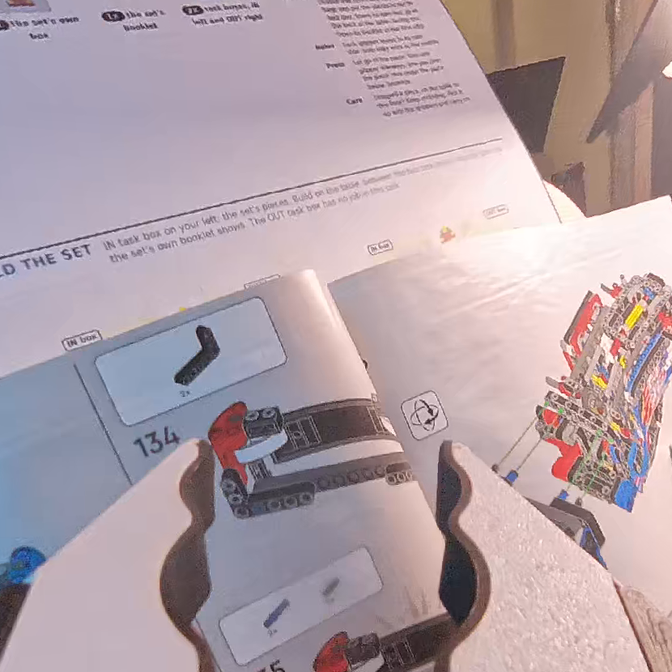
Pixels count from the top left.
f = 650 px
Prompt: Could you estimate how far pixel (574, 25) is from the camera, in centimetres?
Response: about 475.3 cm

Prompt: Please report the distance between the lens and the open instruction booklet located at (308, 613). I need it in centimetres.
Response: about 19.5 cm

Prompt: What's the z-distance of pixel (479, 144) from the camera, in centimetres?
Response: about 35.4 cm

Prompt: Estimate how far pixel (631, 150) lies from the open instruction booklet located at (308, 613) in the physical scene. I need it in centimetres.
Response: about 494.8 cm

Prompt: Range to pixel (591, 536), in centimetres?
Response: about 26.3 cm

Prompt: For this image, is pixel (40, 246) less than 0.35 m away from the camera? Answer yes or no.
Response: yes

